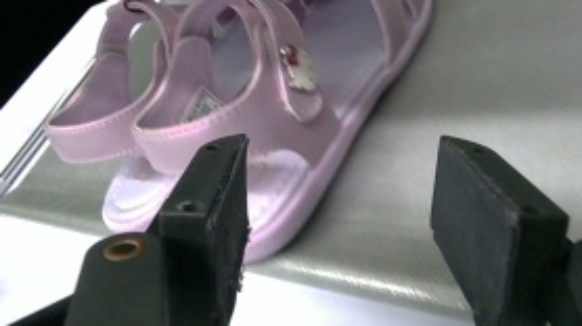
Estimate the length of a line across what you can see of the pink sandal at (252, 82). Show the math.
True span ≈ 8.2 cm
Endpoints: (177, 35), (350, 145)
Span in pixels = √((350 − 177)² + (145 − 35)²) = 205 px
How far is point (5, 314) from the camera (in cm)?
25.0
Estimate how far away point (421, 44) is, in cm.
20.1
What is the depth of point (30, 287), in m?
0.25
